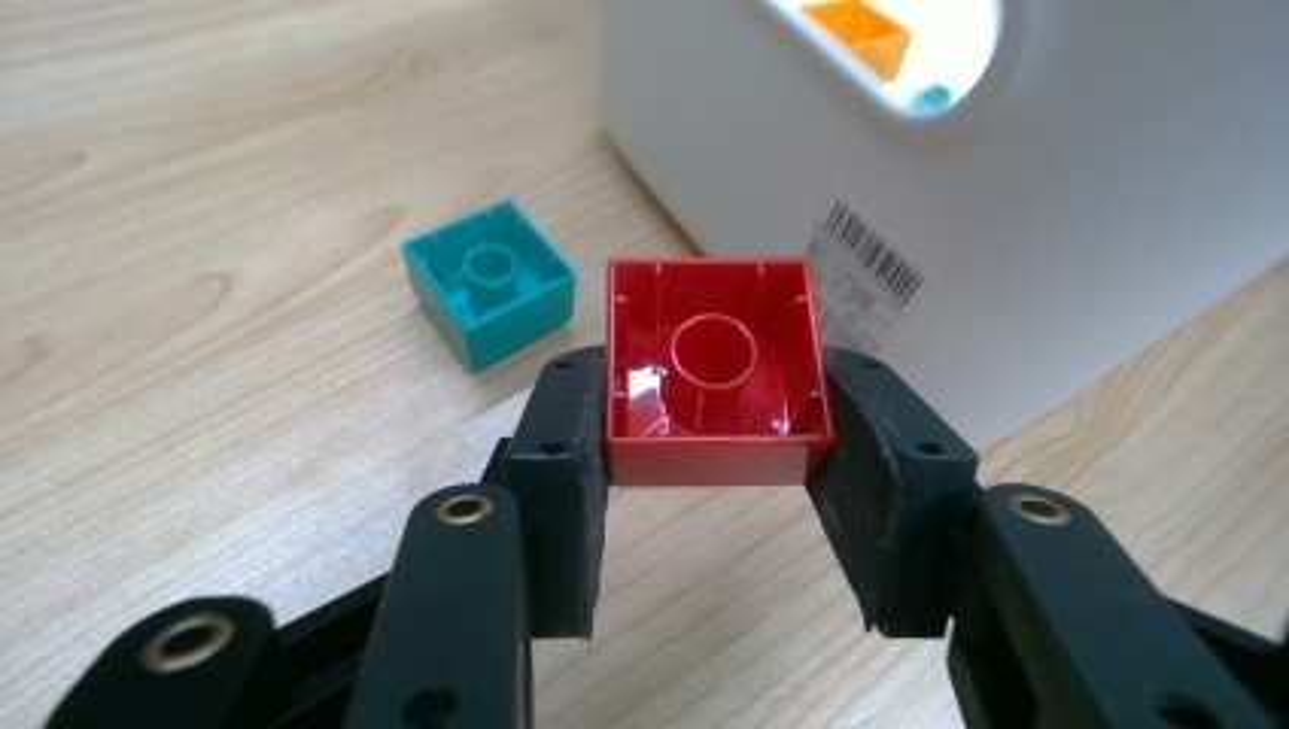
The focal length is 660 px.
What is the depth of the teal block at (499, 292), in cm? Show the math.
Actual span ≈ 3.6 cm
Endpoints: (463, 220), (526, 345)
Apparent span = √((526 − 463)² + (345 − 220)²) = 140 px
Depth = focal length × actual span / apparent span = 660 × 3.6 / 140 = 17.0 cm
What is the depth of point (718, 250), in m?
0.182
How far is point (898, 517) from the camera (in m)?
0.071
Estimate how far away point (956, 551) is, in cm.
7.0
